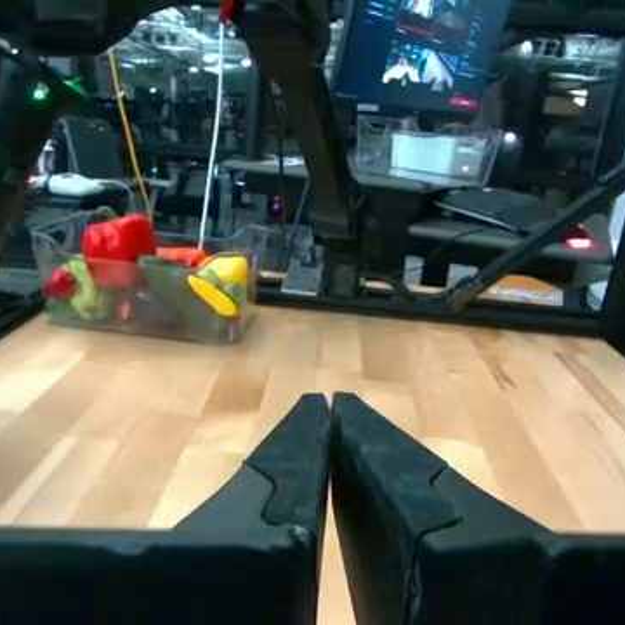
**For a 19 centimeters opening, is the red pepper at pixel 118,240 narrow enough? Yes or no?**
Yes

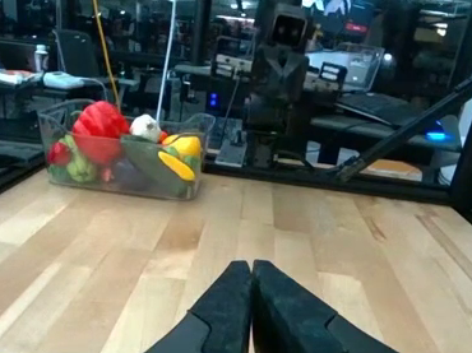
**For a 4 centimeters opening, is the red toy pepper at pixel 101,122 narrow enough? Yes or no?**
No

